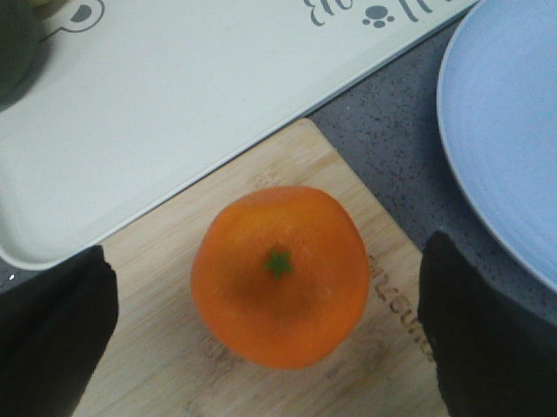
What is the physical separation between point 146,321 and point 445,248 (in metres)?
0.158

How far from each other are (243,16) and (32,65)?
14.8 centimetres

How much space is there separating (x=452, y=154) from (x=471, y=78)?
0.064 metres

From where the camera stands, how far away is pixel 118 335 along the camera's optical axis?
20.5 cm

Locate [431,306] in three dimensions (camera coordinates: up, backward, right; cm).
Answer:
(-2.6, -9.5, 3.4)

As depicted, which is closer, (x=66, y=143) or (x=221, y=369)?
(x=221, y=369)

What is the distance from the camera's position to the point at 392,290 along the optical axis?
0.201 m

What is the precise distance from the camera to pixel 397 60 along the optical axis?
0.276 m

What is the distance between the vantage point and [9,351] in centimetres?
6.5

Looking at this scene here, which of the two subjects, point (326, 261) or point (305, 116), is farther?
point (305, 116)

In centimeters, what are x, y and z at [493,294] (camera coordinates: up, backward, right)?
(-2.0, -8.0, 4.0)

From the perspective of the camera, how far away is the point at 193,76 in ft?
0.919

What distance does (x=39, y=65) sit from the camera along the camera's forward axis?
29.4 centimetres

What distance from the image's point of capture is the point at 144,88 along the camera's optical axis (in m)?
0.279

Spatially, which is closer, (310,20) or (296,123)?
(296,123)

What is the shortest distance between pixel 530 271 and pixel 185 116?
20.3 centimetres

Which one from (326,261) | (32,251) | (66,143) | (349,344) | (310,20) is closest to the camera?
(326,261)

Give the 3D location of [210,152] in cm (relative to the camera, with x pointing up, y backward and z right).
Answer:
(2.2, -25.3, -4.1)

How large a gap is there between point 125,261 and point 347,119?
5.89 inches

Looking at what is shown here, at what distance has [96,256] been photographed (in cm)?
9.2

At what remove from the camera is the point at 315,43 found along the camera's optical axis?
11.09 inches

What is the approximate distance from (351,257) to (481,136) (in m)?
0.128

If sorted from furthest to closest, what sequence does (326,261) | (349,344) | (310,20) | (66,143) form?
(310,20)
(66,143)
(349,344)
(326,261)
